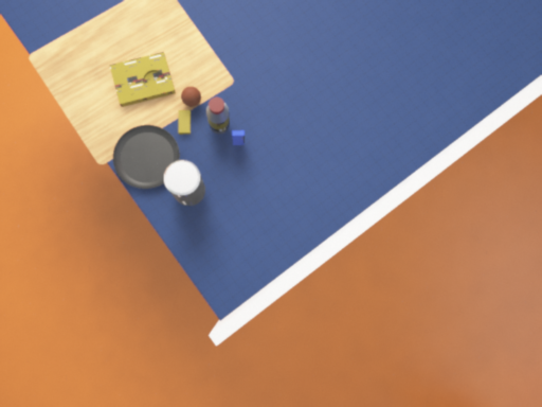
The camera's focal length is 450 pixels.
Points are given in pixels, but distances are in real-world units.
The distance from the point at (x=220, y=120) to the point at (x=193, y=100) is 0.09 m.
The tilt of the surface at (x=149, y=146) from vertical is 90 deg.
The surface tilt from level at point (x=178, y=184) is 0 deg.
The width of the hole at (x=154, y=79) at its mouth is 0.05 m.
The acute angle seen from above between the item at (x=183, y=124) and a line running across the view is 87 deg.
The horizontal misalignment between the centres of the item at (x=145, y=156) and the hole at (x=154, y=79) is 0.17 m.
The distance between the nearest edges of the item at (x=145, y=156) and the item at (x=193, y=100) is 0.07 m.
